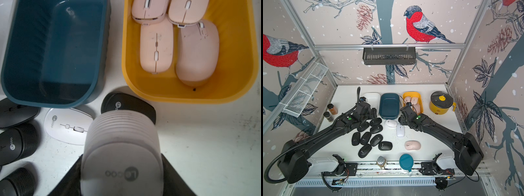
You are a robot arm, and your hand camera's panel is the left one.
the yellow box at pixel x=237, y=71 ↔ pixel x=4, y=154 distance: 39 centimetres
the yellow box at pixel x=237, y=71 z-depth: 16 centimetres
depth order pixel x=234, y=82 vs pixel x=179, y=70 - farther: pixel x=179, y=70
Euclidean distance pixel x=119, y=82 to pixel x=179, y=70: 11 centimetres
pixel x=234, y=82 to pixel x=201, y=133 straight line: 9 centimetres
